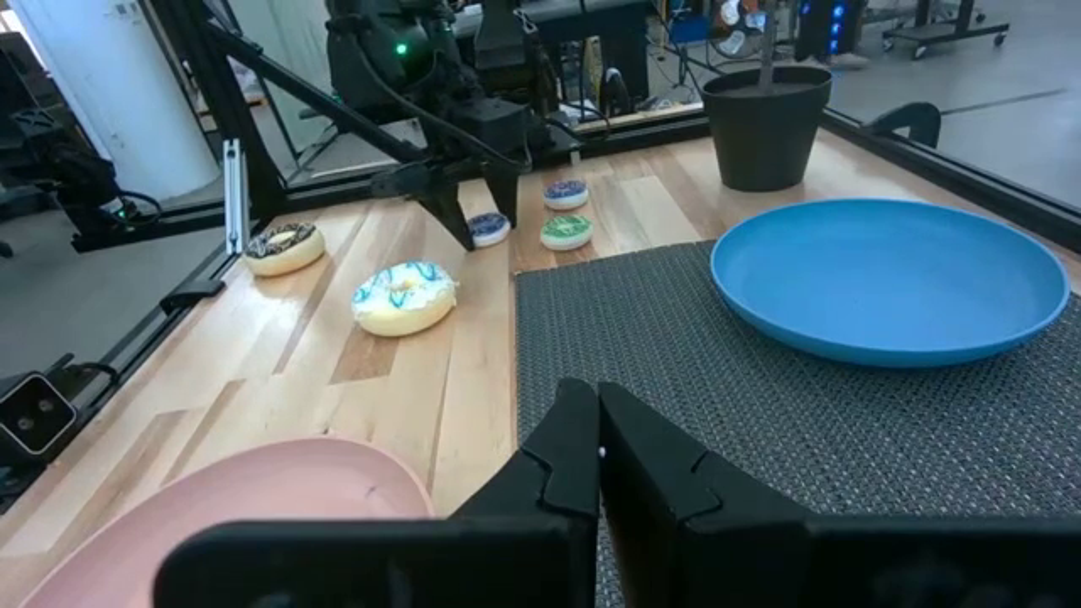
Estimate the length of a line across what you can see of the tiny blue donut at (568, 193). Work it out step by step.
Physical span ≈ 4.7 cm
Edge pixels: (544, 198), (588, 192)
Span in pixels = √((588 − 544)² + (198 − 192)²) = 44 px
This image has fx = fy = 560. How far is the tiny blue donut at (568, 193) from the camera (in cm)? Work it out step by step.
Distance from the camera = focal length × physical span ÷ span in pixels = 560 × 4.7 ÷ 44 = 59.8 cm
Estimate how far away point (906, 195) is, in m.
0.51
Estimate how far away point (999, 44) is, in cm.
368.8
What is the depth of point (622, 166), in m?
0.70
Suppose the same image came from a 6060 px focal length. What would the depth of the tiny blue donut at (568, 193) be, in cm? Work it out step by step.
Distance from the camera = focal length × physical span ÷ span in pixels = 6060 × 4.7 ÷ 44 = 647.3 cm
